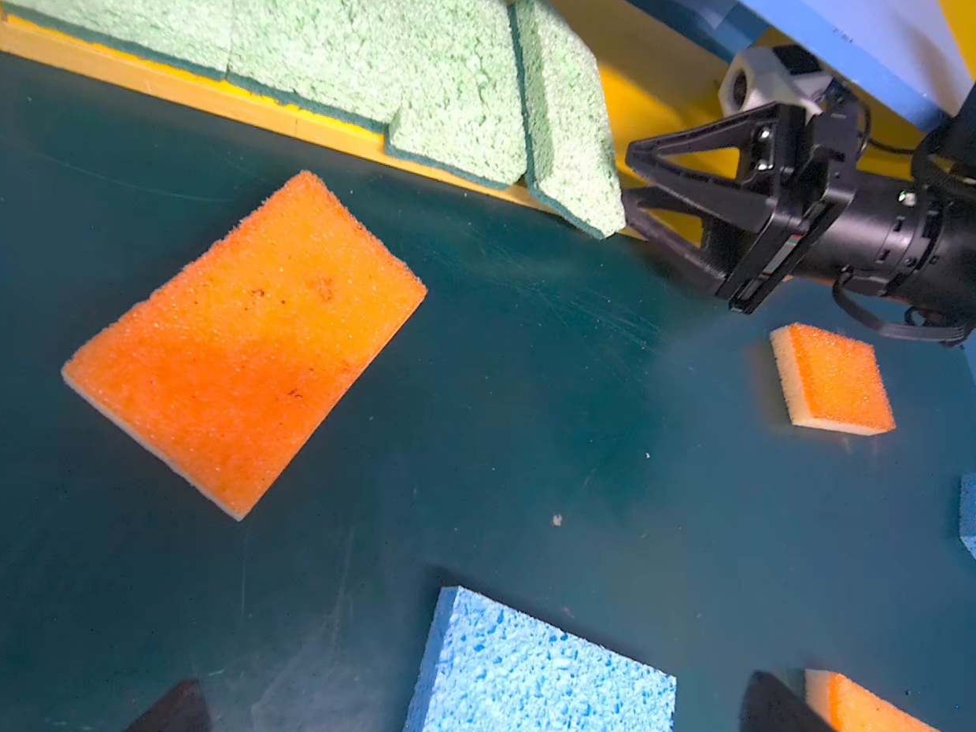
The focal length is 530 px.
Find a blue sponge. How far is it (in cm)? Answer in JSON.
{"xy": [541, 721], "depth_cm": 20.5}
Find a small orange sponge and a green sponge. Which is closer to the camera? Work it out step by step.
Small orange sponge: pixel (226, 367), depth ≈ 17.8 cm
Green sponge: pixel (572, 150), depth ≈ 27.3 cm
Comparison: 17.8 < 27.3
Answer: small orange sponge
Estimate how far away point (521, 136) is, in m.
0.267
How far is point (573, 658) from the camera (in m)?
0.219
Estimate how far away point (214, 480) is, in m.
0.167
